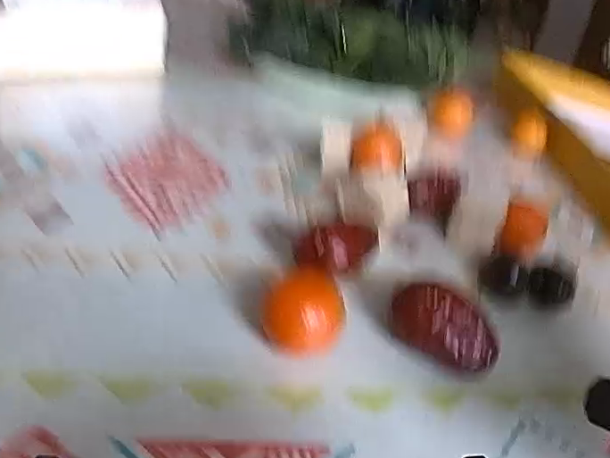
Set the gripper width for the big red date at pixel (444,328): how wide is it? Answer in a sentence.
Width-wise, the big red date at pixel (444,328) comes in at 1.1in.
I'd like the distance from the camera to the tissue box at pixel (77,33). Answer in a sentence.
The tissue box at pixel (77,33) sits 13.9in from the camera.
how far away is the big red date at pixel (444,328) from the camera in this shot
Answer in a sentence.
The camera sees the big red date at pixel (444,328) at a depth of 8.0in.
